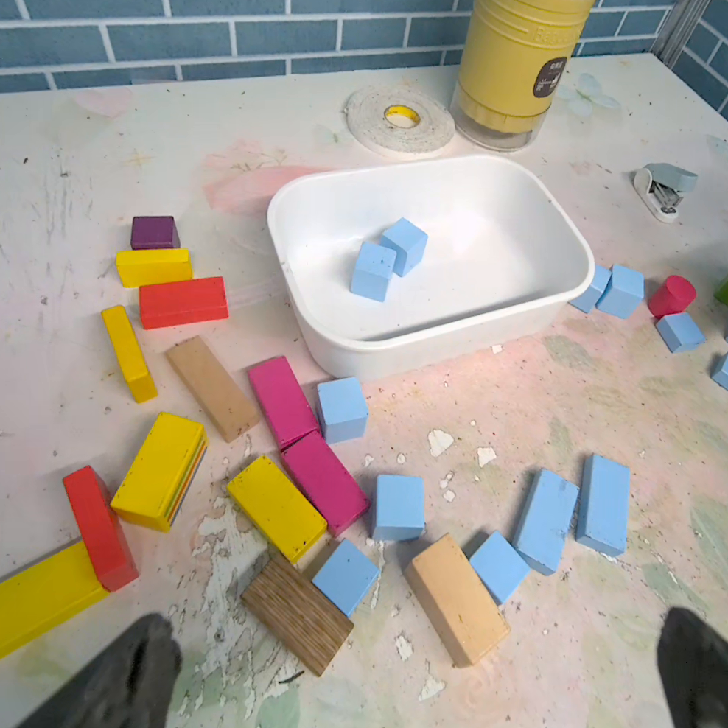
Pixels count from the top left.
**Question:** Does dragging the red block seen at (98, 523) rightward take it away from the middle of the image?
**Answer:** no

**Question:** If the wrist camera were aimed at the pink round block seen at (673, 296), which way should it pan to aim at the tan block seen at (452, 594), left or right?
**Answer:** left

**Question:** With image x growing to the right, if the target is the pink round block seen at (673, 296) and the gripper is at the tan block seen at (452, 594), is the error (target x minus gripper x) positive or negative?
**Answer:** positive

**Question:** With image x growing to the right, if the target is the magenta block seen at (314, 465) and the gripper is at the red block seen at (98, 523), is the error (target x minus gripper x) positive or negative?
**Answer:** positive

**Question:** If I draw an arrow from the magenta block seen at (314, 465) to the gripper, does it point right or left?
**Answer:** right

